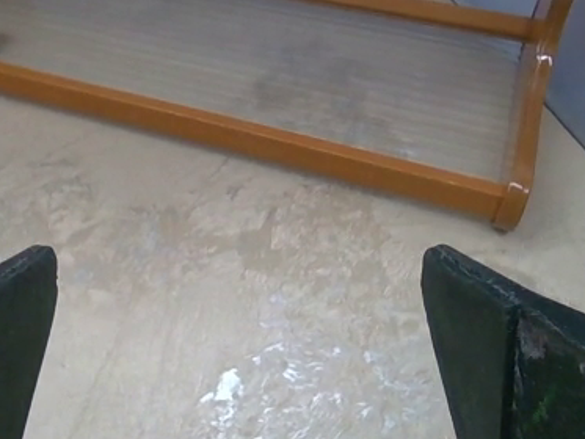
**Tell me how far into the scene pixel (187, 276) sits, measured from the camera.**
32.3 centimetres.

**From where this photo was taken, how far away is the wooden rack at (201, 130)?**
36.9 centimetres.

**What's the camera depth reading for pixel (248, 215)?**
35.0 centimetres.

